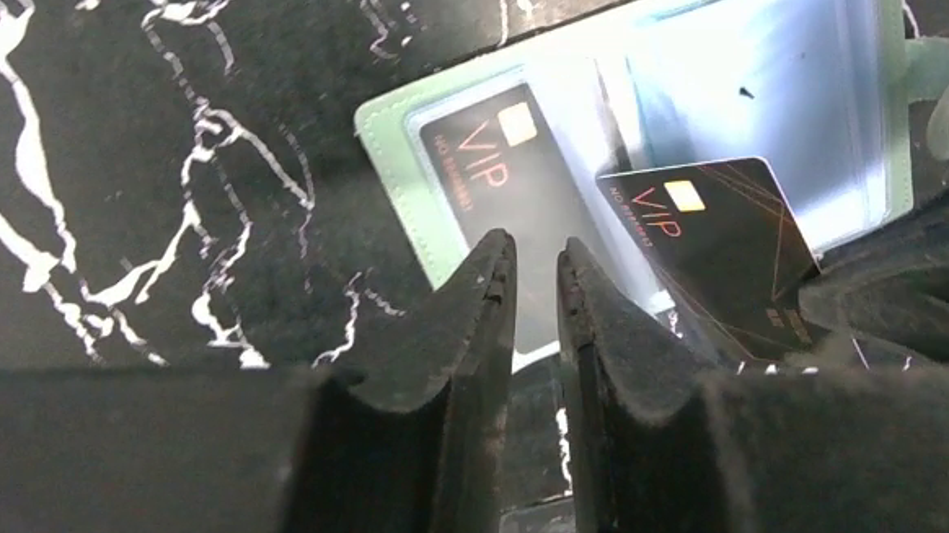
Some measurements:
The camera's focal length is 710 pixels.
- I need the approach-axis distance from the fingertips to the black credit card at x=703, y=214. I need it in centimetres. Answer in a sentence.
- Only counting the approach direction, the black credit card at x=703, y=214 is forward of the fingertip plane by 3.2 centimeters.
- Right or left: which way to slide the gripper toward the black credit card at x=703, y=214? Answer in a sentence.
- For alignment with the black credit card at x=703, y=214, the direction of travel is right.
